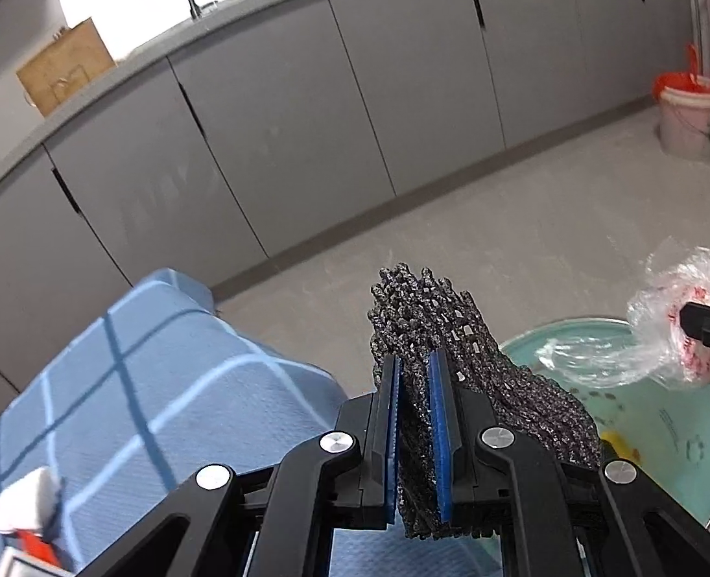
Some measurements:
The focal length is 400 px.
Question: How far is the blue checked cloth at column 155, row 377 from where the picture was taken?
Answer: 27.1 centimeters

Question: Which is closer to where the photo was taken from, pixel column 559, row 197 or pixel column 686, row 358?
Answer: pixel column 686, row 358

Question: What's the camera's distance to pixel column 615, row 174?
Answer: 101.3 centimeters

